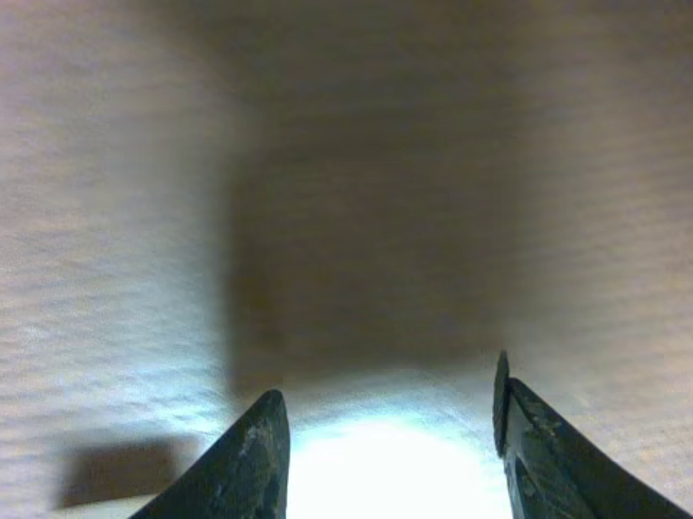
Is the spot at [442, 232] nearer than 8 inches to the camera or not? -> Yes
the camera and the spot at [566, 374] less than 10 inches apart? -> Yes
What's the as-the-crow-flies distance from the spot at [106, 389] to the spot at [635, 407], in inches? -> 5.0 inches
What's the distance between the spot at [262, 480] and the spot at [566, 374], in inches? -> 3.0 inches
What's the straight distance from the spot at [244, 316] over to the spot at [442, 232], in inches? -> 1.9 inches
What depth would a depth sensor at the camera report for the spot at [262, 480], in inches? -> 3.1 inches
distance from camera to the spot at [244, 316], in inches? -> 4.3 inches
